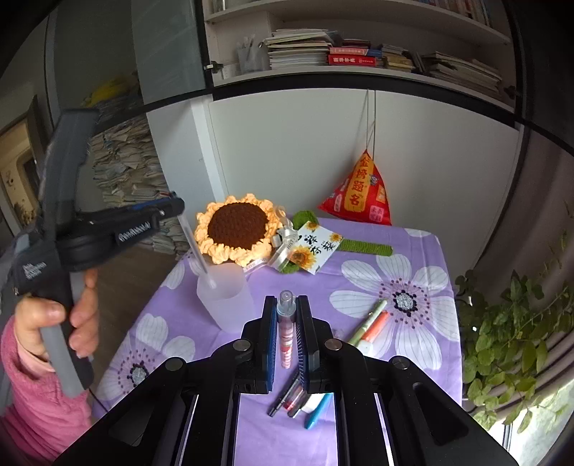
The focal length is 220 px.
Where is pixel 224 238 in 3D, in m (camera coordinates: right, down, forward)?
(-0.122, -0.012, 0.431)

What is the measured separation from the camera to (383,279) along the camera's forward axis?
0.38 m

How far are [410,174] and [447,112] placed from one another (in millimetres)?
240

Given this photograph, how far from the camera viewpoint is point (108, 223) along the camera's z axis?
0.327ft

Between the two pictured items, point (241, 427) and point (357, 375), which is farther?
point (241, 427)

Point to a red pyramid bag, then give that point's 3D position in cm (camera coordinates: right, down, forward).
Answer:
[361, 193], at (19.7, -13.3, 53.8)

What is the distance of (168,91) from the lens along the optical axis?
51.5cm

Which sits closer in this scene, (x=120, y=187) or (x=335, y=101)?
(x=335, y=101)

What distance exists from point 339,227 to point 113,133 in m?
1.23

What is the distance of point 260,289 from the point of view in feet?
1.31

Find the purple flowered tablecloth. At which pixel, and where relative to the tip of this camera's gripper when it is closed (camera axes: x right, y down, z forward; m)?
(359, 265), offset (0.145, 0.004, 0.288)

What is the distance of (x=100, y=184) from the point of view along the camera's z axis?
110.6 cm

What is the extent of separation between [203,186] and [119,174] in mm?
746

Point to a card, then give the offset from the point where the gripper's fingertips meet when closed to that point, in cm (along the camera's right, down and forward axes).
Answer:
[316, 247], offset (6.0, -3.1, 29.9)

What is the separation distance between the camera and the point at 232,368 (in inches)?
2.62

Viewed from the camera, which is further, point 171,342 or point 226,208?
point 226,208

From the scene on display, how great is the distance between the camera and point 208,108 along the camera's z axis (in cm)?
61.2

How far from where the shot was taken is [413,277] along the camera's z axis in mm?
374

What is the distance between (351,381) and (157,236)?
1.44m

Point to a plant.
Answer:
(509, 329)

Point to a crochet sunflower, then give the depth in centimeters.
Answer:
(239,227), 43.4 centimeters

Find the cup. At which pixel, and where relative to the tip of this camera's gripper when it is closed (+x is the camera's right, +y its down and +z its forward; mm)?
(228,301), offset (-75, 37, 145)

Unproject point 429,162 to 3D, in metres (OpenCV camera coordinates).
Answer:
(0.437, -0.249, 0.533)
